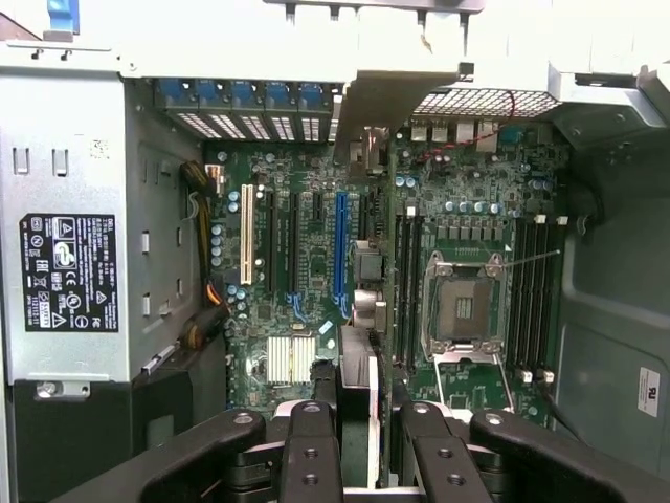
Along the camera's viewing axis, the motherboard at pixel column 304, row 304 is 37 cm out.
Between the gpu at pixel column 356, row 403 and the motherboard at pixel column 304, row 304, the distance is 26 cm.
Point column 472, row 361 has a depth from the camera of 37 cm.
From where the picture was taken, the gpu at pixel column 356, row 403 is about 12 cm away.
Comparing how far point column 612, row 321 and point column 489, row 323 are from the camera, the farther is point column 489, row 323.
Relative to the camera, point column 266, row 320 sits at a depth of 37 cm.
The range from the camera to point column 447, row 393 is 39 cm.
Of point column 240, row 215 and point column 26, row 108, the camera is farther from point column 240, row 215.
